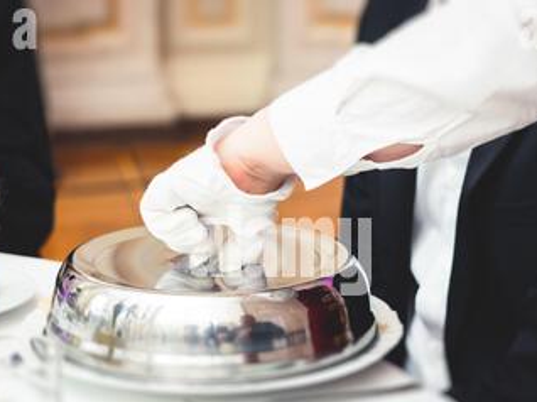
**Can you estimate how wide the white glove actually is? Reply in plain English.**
The estimated width of the white glove is 0.10 m.

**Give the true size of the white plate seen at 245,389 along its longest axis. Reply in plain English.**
End to end, the white plate seen at 245,389 spans about 0.26 m.

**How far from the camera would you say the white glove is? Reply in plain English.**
Measured from the camera, the white glove is 1.40 m away.

